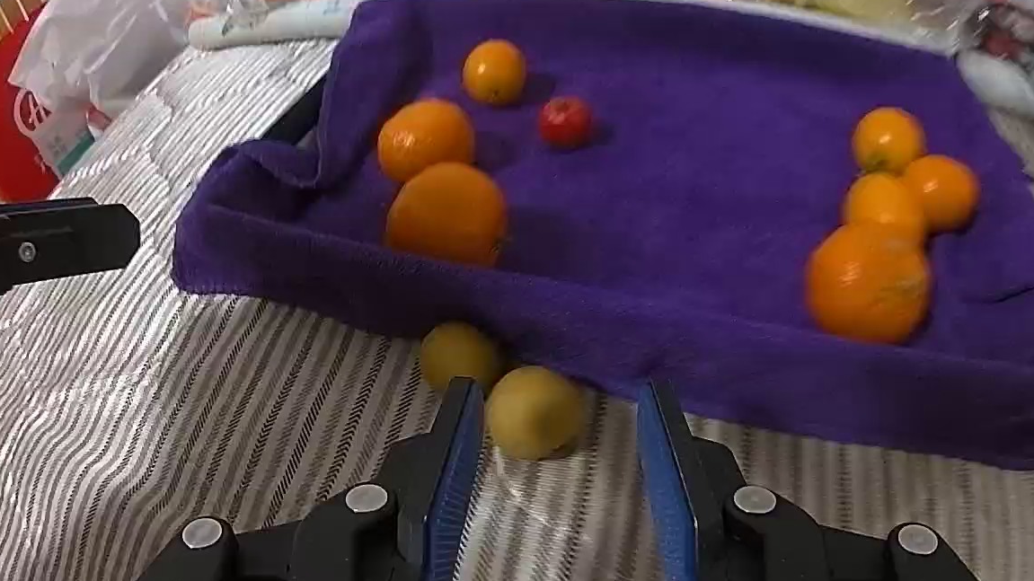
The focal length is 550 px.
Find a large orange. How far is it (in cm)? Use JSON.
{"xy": [452, 215], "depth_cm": 17.4}
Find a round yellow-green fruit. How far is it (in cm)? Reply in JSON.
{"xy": [537, 418], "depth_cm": 14.8}
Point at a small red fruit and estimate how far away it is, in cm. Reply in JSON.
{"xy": [567, 127], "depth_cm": 23.6}
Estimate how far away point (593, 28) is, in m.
0.291
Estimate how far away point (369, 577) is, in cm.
6.5
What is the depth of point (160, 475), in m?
0.154
